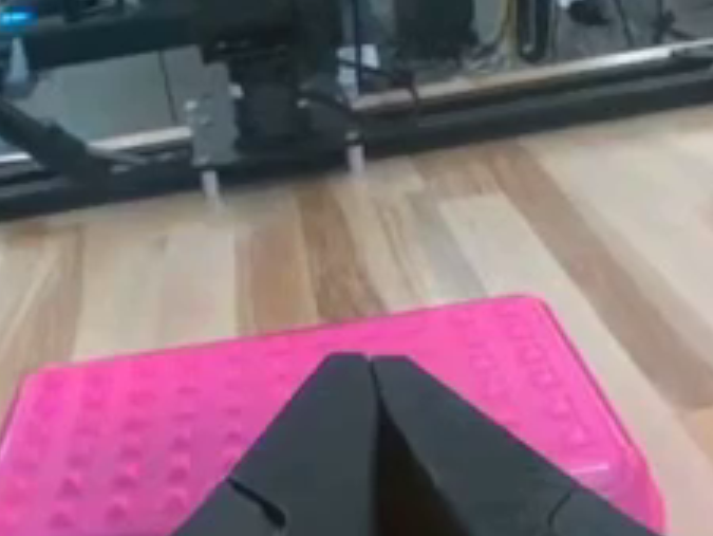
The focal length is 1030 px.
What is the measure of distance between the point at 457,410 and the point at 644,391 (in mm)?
371

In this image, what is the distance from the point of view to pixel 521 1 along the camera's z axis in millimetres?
1702

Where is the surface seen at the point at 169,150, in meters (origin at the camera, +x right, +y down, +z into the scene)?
(-0.144, -0.090, 0.777)

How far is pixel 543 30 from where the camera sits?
166.4 centimetres

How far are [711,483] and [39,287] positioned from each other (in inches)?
15.93

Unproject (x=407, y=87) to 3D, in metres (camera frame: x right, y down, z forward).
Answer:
(0.040, -0.148, 0.844)

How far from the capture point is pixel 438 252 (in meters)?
0.597

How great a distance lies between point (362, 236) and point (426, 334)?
24.7cm

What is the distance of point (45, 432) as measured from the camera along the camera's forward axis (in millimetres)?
355

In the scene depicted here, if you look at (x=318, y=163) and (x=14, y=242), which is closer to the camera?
(x=14, y=242)

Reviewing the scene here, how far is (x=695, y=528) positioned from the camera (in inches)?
14.34

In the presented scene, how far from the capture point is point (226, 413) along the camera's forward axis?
352mm

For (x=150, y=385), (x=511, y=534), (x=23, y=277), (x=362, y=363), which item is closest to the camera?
(x=511, y=534)

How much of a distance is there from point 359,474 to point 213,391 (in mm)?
294

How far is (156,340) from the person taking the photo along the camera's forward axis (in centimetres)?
53.9

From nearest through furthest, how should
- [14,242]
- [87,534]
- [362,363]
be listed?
[362,363]
[87,534]
[14,242]

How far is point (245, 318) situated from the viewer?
550mm

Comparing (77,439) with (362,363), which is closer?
(362,363)

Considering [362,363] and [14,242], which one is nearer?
[362,363]

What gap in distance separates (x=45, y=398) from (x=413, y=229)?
30.4 cm

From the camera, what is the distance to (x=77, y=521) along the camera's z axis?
1.016ft

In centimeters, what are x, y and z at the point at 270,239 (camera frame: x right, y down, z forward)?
(-5.5, -1.8, 64.4)

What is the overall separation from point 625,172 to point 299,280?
0.231m
